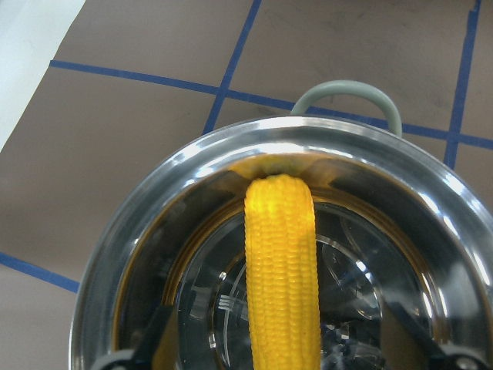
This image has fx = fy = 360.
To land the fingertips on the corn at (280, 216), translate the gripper 1 centimetre to the right, 3 centimetres up and 8 centimetres forward.
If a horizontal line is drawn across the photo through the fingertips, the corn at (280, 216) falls above it.
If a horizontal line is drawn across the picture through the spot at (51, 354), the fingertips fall above it.
